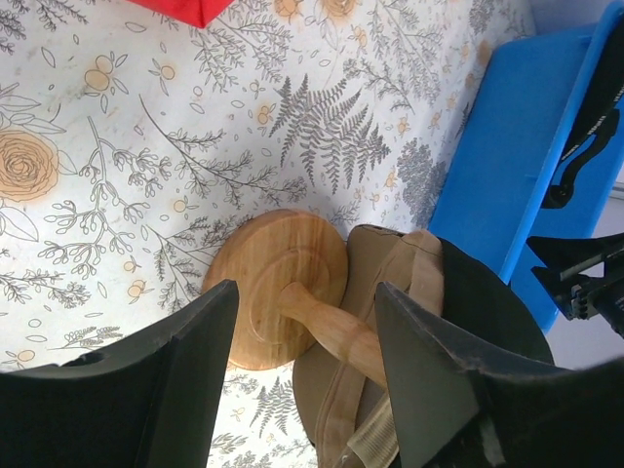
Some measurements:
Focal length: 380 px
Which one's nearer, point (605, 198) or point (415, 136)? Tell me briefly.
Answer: Of point (605, 198) and point (415, 136), the one in front from the camera's view is point (415, 136).
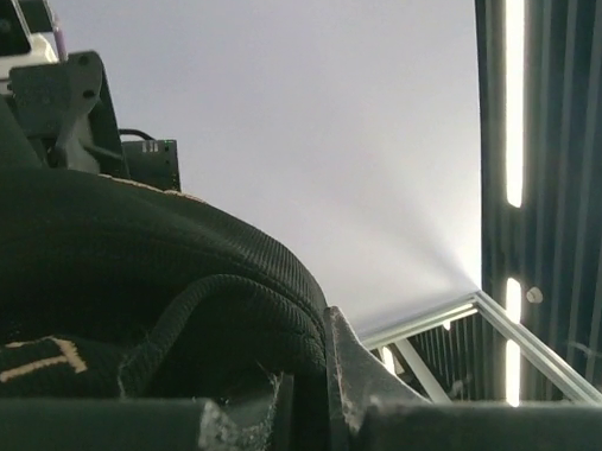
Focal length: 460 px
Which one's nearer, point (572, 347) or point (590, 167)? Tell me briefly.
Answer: Of point (572, 347) and point (590, 167), the one in front from the camera's view is point (590, 167).
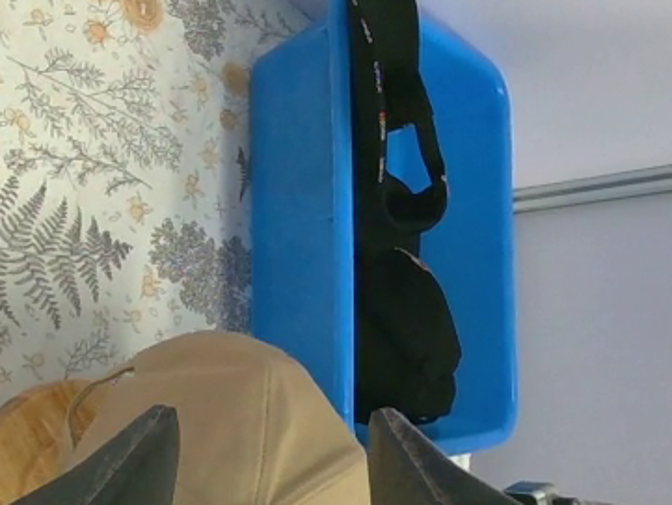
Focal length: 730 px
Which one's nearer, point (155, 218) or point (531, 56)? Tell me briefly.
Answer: Of point (155, 218) and point (531, 56), the one in front from the camera's view is point (155, 218).
